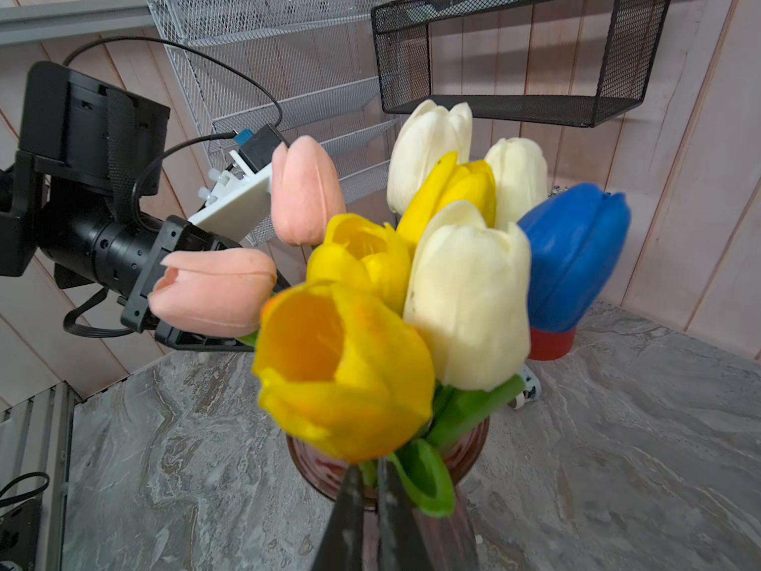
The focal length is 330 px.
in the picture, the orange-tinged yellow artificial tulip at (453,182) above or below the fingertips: above
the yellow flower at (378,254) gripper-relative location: right 0 cm / up 5 cm / forward 3 cm
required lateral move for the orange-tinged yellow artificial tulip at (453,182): right
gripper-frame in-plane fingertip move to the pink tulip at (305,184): left 3 cm / up 6 cm
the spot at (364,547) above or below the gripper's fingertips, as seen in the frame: below
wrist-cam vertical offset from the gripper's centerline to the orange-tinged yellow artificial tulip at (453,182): up 7 cm
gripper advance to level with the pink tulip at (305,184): 9 cm
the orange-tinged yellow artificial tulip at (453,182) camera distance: 11 cm
